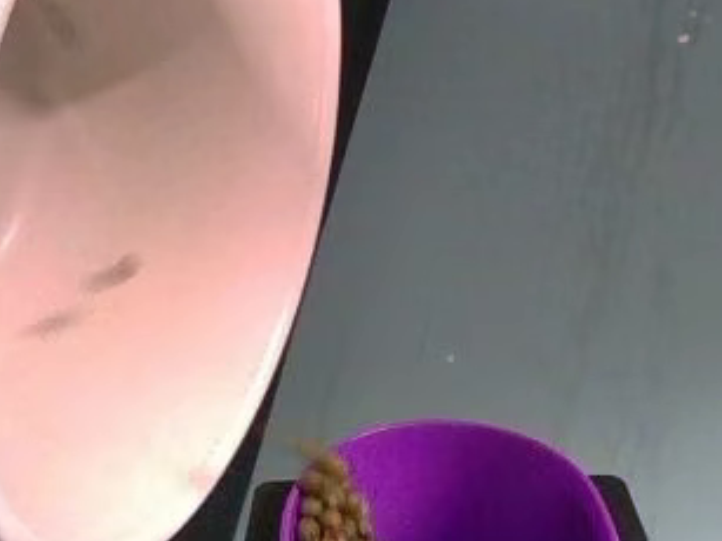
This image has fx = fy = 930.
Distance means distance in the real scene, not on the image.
distance from the point at (34, 448) to the point at (365, 38)? Reply in plain English.

The distance is about 35.3 cm.

camera to the point at (365, 38) distance pls
Reply in plain English.

Somewhere near 48.3 cm.

What's the difference between how far the point at (704, 182) is and how far the point at (34, 448) is from the camera? Reply in plain English.

Roughly 58.3 cm farther from the camera.

Depth to the point at (219, 424), please. Reply in plain English.

About 19.5 cm.

Distance, the point at (57, 335) to the point at (278, 191)? Reply in plain English.

I get 5.9 cm.

